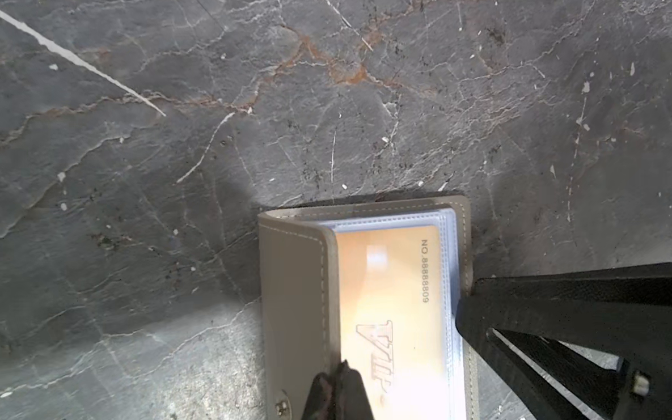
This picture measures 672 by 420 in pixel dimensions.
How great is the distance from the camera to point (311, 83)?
15.6 cm

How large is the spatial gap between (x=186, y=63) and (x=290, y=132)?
0.046m

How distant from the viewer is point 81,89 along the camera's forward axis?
0.432ft

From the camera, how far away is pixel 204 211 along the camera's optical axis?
0.147 m

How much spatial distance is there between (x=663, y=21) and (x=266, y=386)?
11.26 inches

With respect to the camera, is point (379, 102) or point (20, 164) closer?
point (20, 164)

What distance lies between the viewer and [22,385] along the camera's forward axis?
133 mm

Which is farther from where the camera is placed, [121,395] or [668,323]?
[121,395]

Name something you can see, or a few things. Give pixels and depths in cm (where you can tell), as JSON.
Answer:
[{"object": "snap", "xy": [282, 407]}, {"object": "top credit card", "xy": [389, 331], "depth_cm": 15.7}]

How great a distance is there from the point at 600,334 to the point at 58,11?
20.2cm

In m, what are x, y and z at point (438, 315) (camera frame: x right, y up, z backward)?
(0.043, -0.041, -0.163)

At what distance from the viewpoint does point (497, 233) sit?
0.190m

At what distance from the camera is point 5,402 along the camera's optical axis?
0.434ft

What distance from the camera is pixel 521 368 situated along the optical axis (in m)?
0.142

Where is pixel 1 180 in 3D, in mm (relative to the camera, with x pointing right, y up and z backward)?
(-111, 10, -127)

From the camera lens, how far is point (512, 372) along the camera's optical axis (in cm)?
14.4

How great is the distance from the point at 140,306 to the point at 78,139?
0.198 ft
